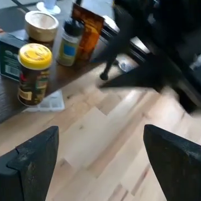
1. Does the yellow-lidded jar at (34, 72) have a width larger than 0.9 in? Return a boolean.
true
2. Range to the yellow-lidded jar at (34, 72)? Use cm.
27.6 cm
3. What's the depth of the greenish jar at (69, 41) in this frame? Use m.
0.380 m
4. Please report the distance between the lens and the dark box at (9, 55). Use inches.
12.9 in
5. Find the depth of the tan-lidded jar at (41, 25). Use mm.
317 mm
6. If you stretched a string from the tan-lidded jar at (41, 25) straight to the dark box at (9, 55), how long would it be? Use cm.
8.1 cm
